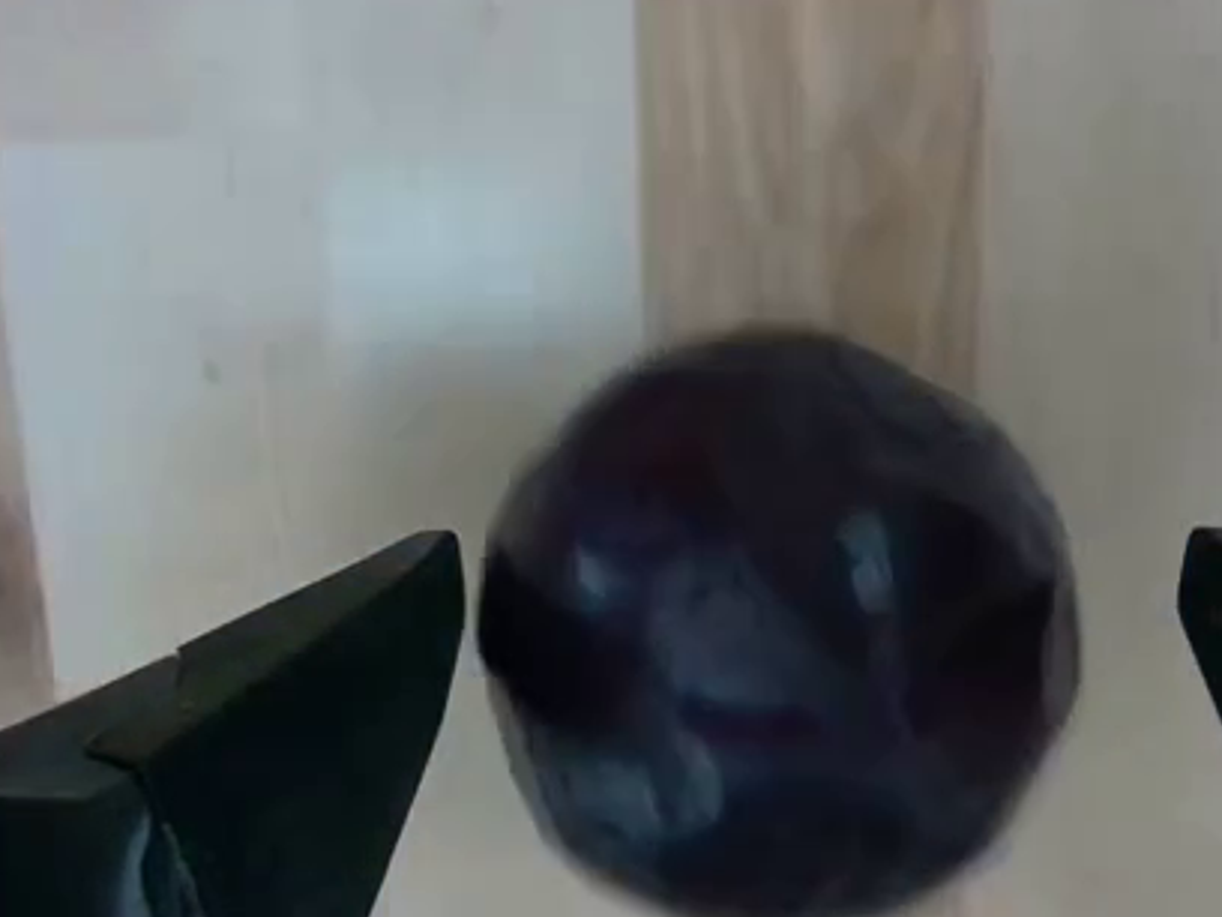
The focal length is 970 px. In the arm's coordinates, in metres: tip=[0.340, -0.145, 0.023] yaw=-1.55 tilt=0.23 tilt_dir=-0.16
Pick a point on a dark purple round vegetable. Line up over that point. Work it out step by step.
Dark purple round vegetable: at (783, 624)
Where the gripper would land: (824, 581)
Error right in the image ≈ -0.007 m
Error up in the image ≈ 0.003 m
Image right, in the arm's axes = (cos(yaw), sin(yaw)) = (cos(-1.55), sin(-1.55)) = (0.021, -1.000)
Image up, in the arm's axes = (-sin(yaw), cos(yaw)) = (1.000, 0.021)
Move = error right × image right + error up × image up = -0.007 × (0.021, -1.000) + 0.003 × (1.000, 0.021) = (0.003, 0.007) m
Target = tip + move = (0.340, -0.145) + (0.003, 0.007) = (0.343, -0.138) m
Distance to move = √(0.003² + 0.007²) = 0.008 m
Lined up before the move (within 0.02 m)? 0.008 < 0.02, so yes
